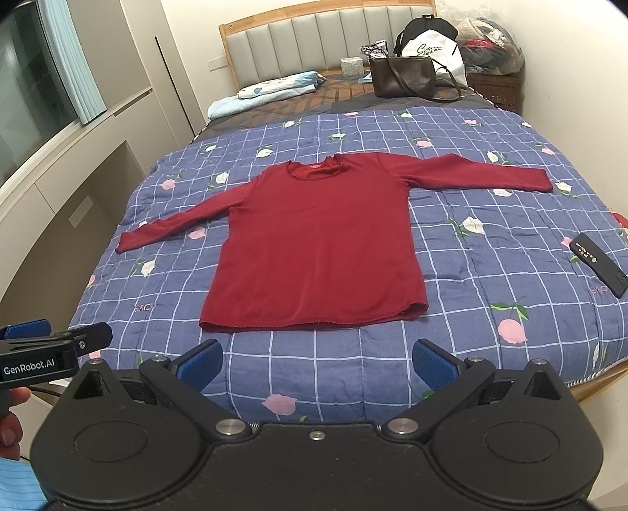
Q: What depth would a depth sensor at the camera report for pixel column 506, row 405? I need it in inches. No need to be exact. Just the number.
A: 2
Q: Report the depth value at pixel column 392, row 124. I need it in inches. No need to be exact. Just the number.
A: 34
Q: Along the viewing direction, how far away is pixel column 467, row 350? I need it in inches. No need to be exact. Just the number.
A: 15
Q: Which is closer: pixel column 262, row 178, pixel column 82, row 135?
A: pixel column 262, row 178
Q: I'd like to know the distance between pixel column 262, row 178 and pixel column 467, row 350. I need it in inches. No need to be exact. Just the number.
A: 26
